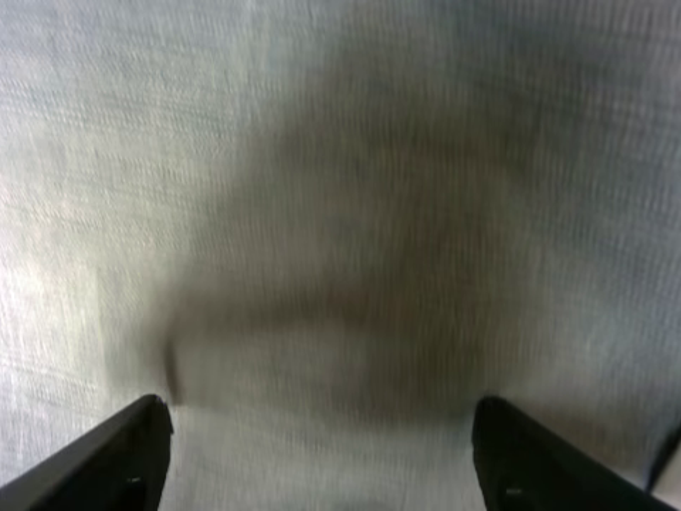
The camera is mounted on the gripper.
<question>How far off is the surface at 558,97 from whoever took this picture? No need to be exact. Write numbers in words.</question>
<answer>eight centimetres</answer>
<question>Is the surface at 592,429 less than 7.7 centimetres away from where the picture was taken?</question>
<answer>no</answer>
<question>How far does the surface at 257,476 lie from the point of view of this shot? No need to be exact. Write numbers in words.</question>
<answer>eleven centimetres</answer>
<question>Give me the direct distance from the surface at 50,330 to the surface at 498,172. No need to be exact. Write numbers in words.</question>
<answer>ten centimetres</answer>
